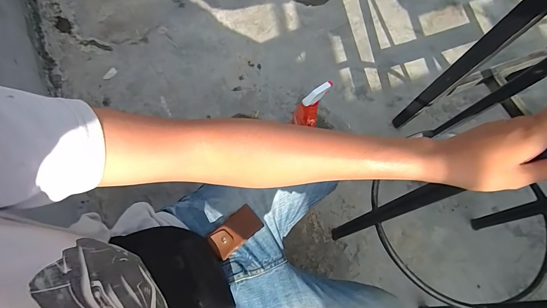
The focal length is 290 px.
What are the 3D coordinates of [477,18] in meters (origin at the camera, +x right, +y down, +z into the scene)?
(0.844, -0.561, 1.224)

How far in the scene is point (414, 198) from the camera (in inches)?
19.56

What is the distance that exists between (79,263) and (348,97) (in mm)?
958

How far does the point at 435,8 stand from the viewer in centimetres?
122.8

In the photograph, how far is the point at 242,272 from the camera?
50.0cm

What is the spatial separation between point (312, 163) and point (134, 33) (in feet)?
3.560

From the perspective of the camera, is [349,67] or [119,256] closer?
[119,256]

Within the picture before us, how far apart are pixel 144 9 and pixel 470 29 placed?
130.2cm

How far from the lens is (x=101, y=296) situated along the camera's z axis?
0.280 meters

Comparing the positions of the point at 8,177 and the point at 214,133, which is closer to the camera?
the point at 8,177

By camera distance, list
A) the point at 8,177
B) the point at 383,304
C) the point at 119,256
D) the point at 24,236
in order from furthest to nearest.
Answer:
the point at 383,304 > the point at 119,256 > the point at 24,236 > the point at 8,177

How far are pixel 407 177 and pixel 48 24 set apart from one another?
1.324 metres

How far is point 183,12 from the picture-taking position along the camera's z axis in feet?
3.794

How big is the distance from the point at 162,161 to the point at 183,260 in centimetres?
24.6

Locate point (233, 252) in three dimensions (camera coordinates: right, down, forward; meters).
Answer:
(-0.071, 0.175, 0.511)

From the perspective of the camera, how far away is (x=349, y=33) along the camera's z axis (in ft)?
3.779

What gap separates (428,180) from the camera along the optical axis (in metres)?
0.307

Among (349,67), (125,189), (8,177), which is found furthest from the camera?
(349,67)

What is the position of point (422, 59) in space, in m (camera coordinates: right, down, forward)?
(0.569, -0.362, 1.125)

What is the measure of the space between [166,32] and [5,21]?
46.3cm

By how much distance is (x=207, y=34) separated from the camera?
1.127 meters

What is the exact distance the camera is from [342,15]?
46.46 inches

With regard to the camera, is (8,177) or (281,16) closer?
(8,177)
